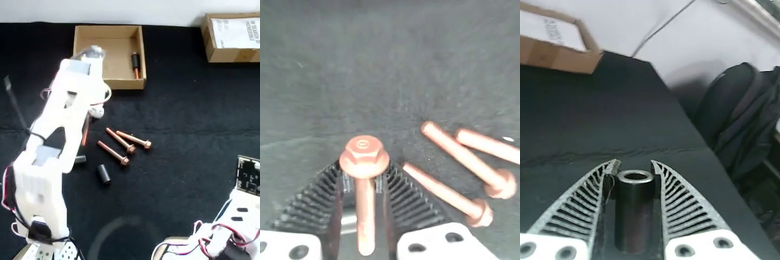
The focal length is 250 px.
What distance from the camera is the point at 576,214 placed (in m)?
0.091

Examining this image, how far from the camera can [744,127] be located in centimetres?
92.7

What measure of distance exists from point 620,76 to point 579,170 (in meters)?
0.299

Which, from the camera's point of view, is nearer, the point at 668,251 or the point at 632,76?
the point at 668,251

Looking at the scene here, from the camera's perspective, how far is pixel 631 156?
40.9 cm

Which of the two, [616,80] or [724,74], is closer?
[616,80]

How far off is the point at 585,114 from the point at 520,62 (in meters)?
0.129

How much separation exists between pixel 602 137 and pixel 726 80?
0.503m

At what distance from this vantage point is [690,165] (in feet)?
1.606

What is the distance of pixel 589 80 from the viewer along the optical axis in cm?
48.4

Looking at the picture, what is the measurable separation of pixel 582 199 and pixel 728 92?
736 mm

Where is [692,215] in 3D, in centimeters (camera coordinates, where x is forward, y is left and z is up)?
(9.2, -1.5, -3.2)

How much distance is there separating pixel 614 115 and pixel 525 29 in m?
0.199

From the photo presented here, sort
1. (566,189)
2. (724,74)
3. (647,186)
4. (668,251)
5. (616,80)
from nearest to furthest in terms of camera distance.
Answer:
(668,251), (647,186), (566,189), (616,80), (724,74)

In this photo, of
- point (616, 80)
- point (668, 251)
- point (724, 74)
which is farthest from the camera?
point (724, 74)

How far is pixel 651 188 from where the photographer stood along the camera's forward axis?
0.393ft

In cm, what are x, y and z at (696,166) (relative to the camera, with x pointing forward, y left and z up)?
(50.1, -9.5, -7.4)

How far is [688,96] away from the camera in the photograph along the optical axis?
96.1 cm

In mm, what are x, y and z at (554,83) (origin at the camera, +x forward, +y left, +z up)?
(416, 164, 79)

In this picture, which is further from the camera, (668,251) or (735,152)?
(735,152)

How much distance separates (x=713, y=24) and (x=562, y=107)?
21.36 inches

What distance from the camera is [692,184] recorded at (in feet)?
1.492

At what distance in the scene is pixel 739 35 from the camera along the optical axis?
0.833 meters
